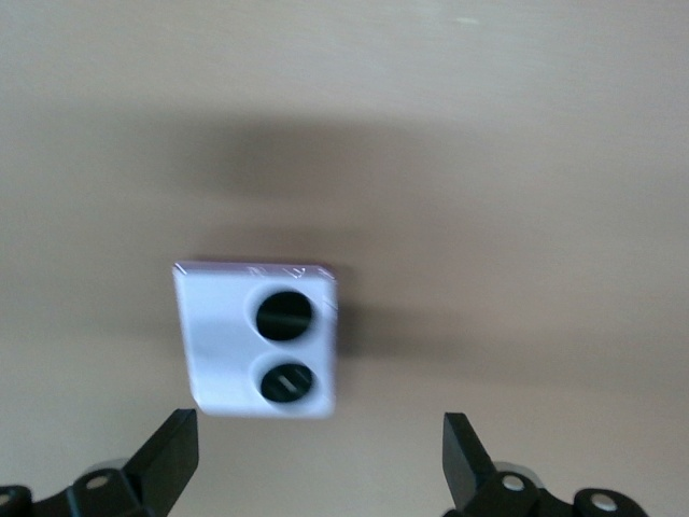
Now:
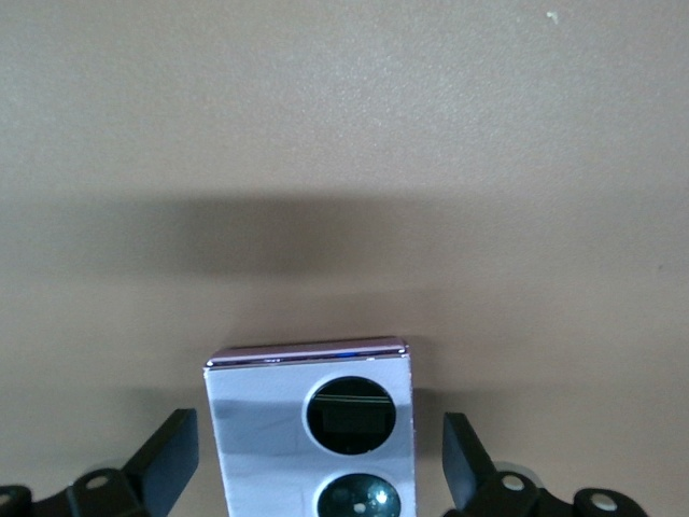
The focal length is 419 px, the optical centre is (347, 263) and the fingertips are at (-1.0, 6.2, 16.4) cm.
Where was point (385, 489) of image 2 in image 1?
[310, 374]
